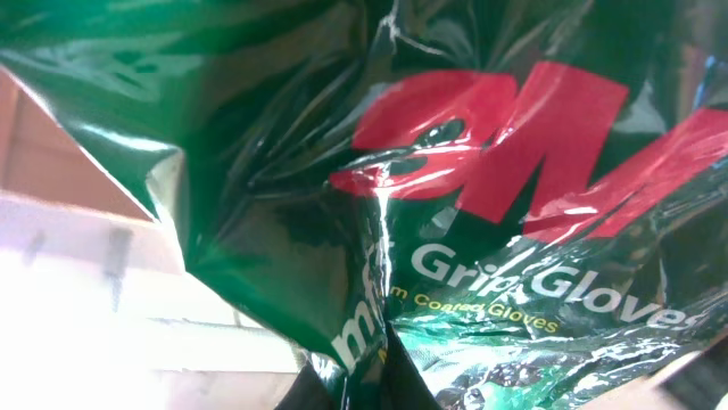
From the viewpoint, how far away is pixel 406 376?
0.07 meters
